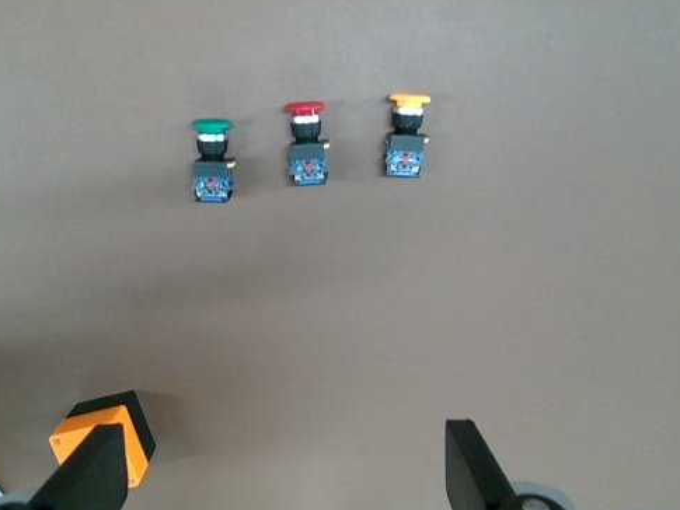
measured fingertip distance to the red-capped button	38.2 cm
